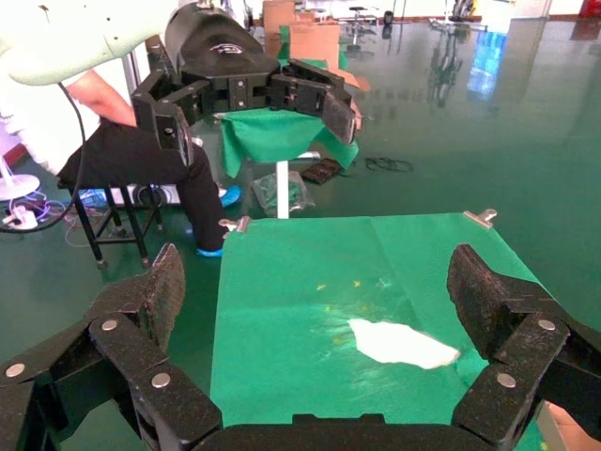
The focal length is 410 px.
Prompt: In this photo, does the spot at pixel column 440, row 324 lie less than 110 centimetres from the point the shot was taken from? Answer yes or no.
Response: Yes

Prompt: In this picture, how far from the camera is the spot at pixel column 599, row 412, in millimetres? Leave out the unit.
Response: 94

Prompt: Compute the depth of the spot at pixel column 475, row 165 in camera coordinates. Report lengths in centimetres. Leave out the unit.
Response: 246.8

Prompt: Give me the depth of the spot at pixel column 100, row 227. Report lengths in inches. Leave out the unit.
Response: 61.5

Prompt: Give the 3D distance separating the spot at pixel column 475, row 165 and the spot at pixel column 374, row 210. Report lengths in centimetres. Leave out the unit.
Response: 83.3

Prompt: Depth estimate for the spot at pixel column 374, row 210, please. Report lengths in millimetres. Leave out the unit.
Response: 2066

